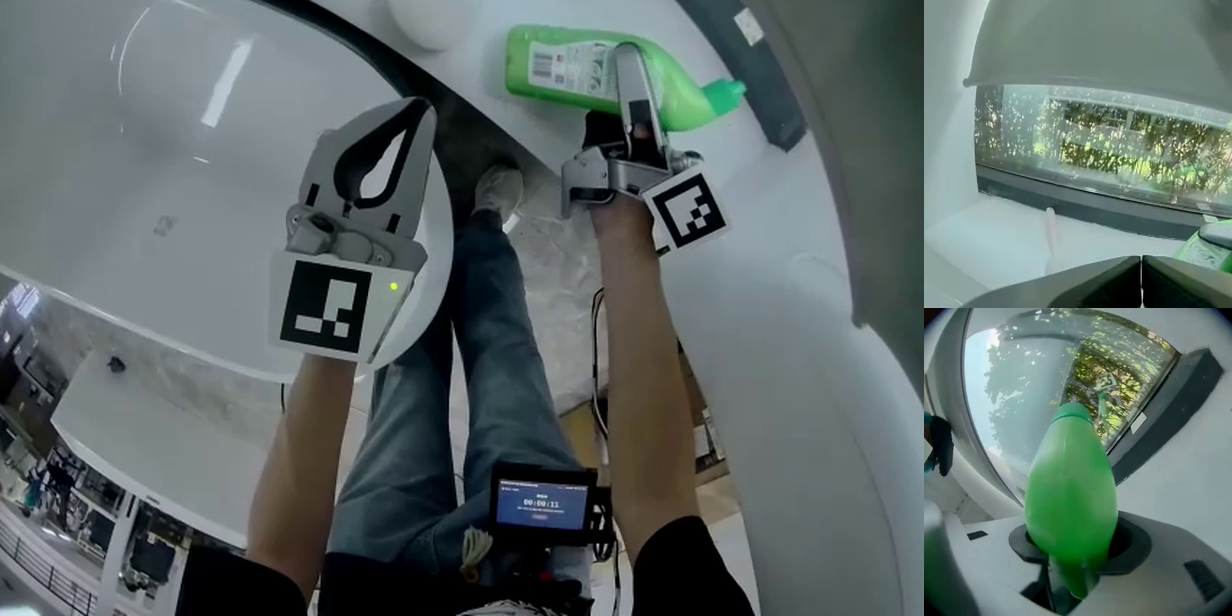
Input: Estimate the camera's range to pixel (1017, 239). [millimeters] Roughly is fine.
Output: 409
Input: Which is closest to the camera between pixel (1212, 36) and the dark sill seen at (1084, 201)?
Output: pixel (1212, 36)
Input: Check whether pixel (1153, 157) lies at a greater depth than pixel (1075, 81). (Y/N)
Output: Y
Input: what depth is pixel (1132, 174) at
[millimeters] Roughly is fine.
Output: 591
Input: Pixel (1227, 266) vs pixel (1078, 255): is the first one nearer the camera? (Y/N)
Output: Y
